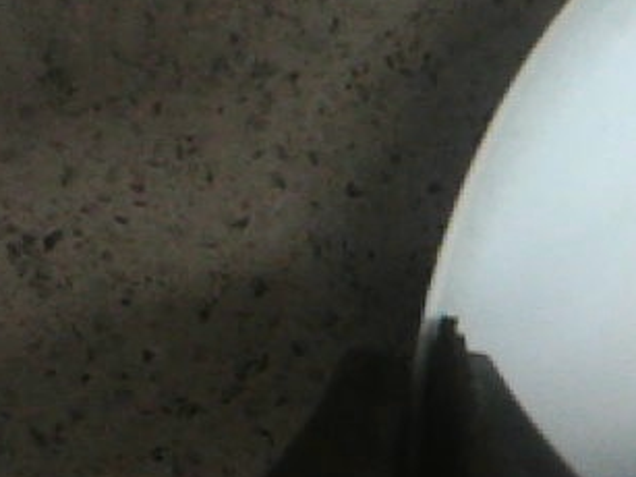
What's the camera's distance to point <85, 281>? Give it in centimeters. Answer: 14.4 cm
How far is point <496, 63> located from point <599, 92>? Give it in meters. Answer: 0.019 m
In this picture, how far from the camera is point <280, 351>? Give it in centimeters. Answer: 15.0 cm
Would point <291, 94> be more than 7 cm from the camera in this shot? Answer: yes
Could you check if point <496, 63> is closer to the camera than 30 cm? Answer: yes
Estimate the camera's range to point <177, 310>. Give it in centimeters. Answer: 14.6 cm
